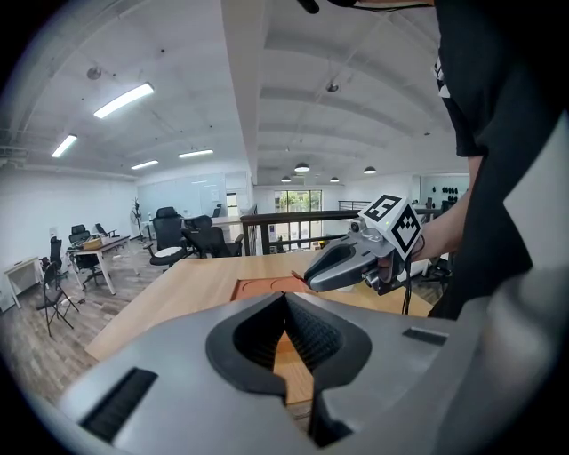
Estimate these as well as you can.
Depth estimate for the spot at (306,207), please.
about 663 cm
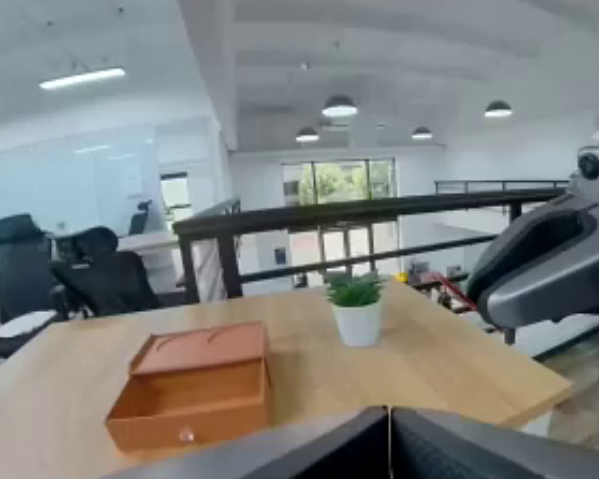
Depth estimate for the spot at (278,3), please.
about 382 cm
